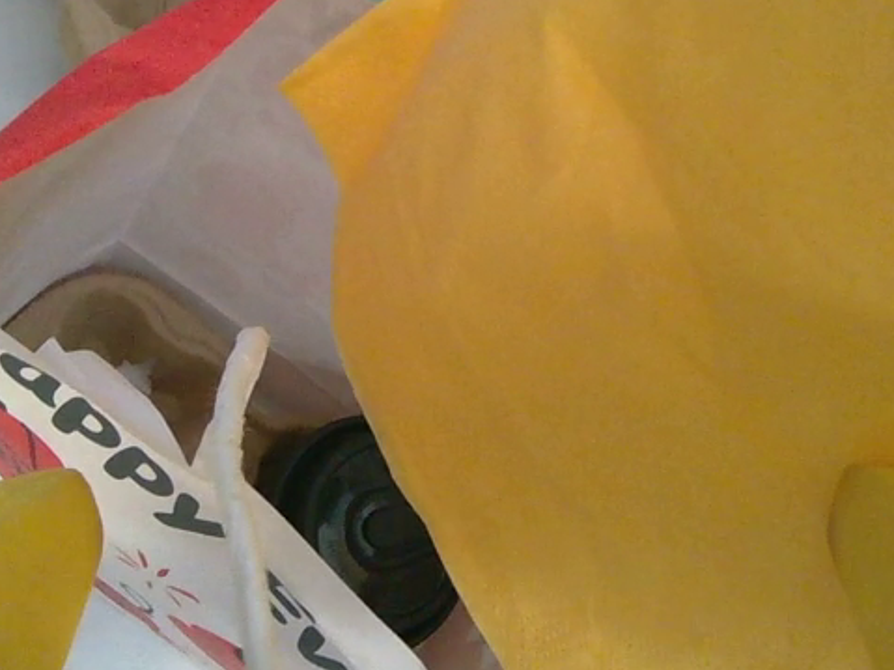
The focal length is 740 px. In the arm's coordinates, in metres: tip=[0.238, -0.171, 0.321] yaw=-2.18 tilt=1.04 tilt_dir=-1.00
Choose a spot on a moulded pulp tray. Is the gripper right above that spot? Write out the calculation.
Moulded pulp tray: pixel (124, 327)
Spot straight below the gripper: (300, 538)
Offset right in the image ≈ -0.013 m
Offset up in the image ≈ 0.107 m
Image right, in the arm's axes = (cos(yaw), sin(yaw)) = (cos(-2.18), sin(-2.18)) = (-0.572, -0.820)
Image up, in the arm's axes = (-sin(yaw), cos(yaw)) = (0.820, -0.572)
Move = offset right × image right + offset up × image up = -0.013 × (-0.572, -0.820) + 0.107 × (0.820, -0.572) = (0.095, -0.051) m
Goal = tip + move = (0.238, -0.171) + (0.095, -0.051) = (0.333, -0.222) m
Length of the move = √(0.095² + (-0.051)²) = 0.108 m
Lined up (within 0.02 m)? 0.108 ≥ 0.02, so no
